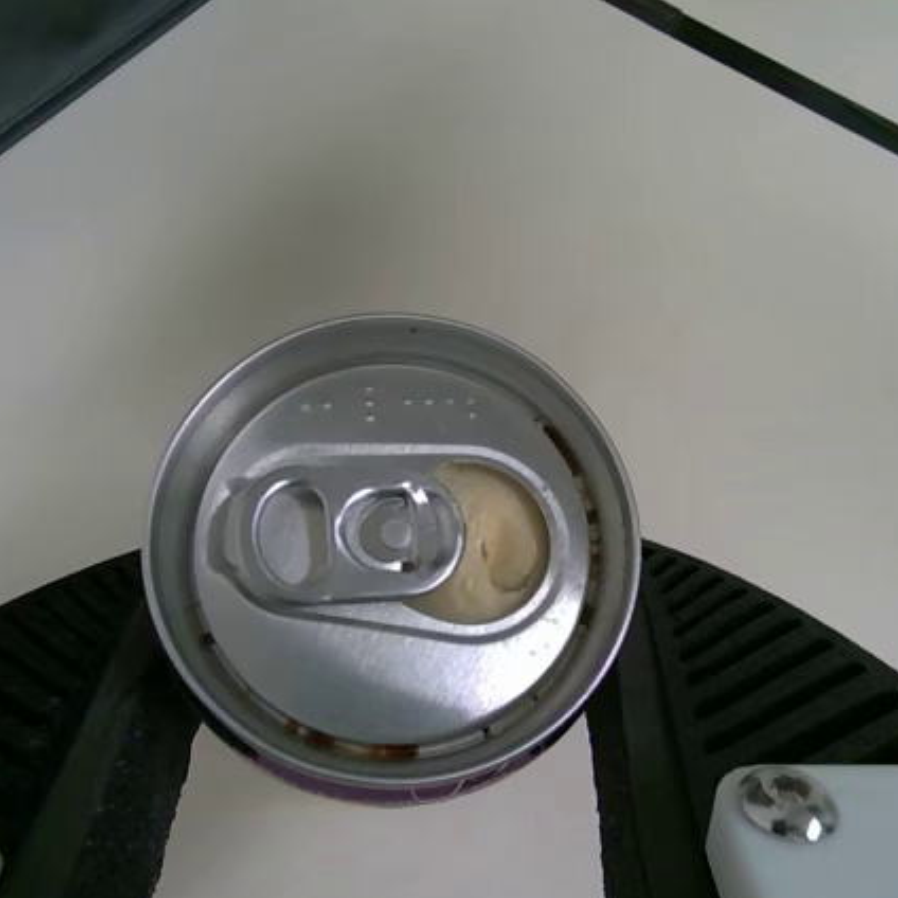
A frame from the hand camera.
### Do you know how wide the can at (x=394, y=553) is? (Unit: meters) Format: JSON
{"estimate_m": 0.061}

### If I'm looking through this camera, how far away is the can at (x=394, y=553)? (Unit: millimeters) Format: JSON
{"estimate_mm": 103}

